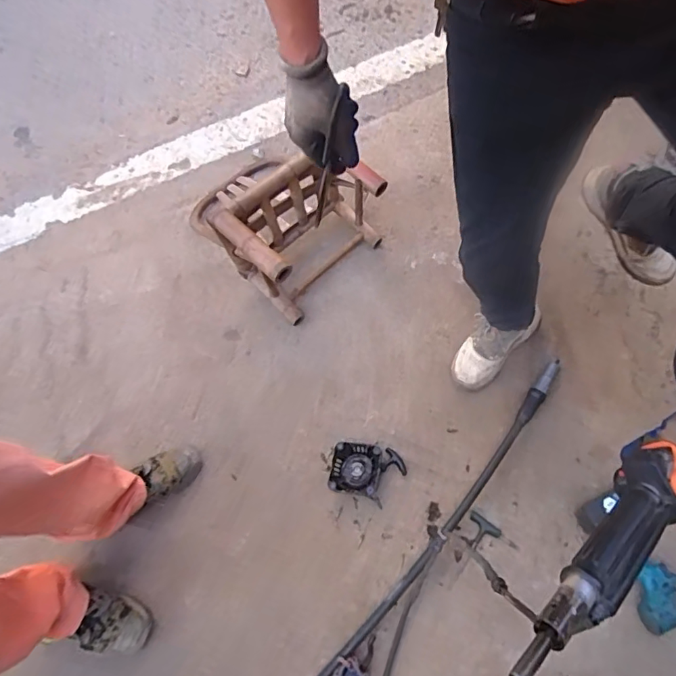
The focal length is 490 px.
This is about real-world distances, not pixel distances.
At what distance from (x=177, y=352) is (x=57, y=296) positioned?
1.332 ft

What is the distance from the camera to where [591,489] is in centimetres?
97.6

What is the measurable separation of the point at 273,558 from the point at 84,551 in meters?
0.399

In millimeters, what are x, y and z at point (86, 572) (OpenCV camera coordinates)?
(-500, 477, 1132)

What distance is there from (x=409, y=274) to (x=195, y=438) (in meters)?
0.660

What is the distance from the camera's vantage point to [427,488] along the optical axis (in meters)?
1.062

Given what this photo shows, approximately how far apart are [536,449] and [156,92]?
5.468ft

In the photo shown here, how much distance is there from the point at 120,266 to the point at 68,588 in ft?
2.741

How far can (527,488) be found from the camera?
39.85 inches

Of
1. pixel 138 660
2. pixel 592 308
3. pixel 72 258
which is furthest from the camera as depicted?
pixel 72 258

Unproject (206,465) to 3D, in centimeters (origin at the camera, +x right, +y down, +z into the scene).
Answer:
(-28.2, 28.5, 118.7)

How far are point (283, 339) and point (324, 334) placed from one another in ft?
0.345

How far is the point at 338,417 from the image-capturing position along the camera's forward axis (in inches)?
46.28

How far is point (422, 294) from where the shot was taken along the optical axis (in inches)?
49.83

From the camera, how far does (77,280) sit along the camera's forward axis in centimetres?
151.9

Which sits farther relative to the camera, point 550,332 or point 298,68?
point 550,332

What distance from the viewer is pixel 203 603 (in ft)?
3.542

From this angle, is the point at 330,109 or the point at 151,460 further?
the point at 151,460

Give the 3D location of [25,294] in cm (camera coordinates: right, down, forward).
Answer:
(-84.1, -12.7, 152.2)

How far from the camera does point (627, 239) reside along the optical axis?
92.3cm

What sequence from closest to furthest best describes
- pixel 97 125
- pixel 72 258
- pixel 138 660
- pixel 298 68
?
pixel 298 68, pixel 138 660, pixel 72 258, pixel 97 125

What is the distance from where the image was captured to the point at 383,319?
126.7 centimetres

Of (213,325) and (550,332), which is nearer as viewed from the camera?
(550,332)
